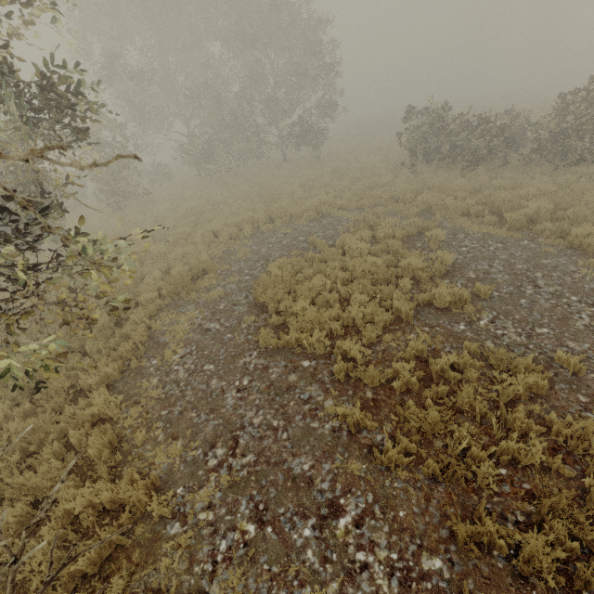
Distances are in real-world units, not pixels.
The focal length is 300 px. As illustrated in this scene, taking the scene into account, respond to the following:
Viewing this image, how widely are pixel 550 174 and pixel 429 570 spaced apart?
1676 cm

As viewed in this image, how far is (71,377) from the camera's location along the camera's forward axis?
6.94 meters

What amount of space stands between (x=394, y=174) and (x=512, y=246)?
32.6 ft

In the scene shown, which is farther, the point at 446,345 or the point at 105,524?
the point at 446,345

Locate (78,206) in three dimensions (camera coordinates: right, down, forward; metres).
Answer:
(-16.49, -6.83, 22.41)

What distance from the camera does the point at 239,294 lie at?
359 inches

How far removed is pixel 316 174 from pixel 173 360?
58.5ft

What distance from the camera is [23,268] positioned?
4539 millimetres

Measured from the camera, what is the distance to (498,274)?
26.2ft

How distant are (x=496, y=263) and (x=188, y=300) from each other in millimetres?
9167

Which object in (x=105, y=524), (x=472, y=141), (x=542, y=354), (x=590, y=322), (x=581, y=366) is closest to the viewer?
(x=105, y=524)

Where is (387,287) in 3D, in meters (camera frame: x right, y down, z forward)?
(2.41, -0.26, 7.91)

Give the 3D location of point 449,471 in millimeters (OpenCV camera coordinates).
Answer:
(1980, 2269, 3852)

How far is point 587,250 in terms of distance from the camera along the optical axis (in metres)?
8.28

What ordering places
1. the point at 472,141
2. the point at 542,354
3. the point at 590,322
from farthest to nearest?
the point at 472,141 > the point at 590,322 > the point at 542,354

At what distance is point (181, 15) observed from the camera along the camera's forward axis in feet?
65.4

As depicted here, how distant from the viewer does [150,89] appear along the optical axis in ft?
66.5

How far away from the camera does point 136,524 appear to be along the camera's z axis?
417 cm

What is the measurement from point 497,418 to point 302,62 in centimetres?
2458

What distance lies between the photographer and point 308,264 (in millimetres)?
9742

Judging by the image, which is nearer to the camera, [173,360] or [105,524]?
[105,524]

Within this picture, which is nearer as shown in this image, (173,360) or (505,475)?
(505,475)

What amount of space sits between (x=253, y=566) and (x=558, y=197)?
13.4m
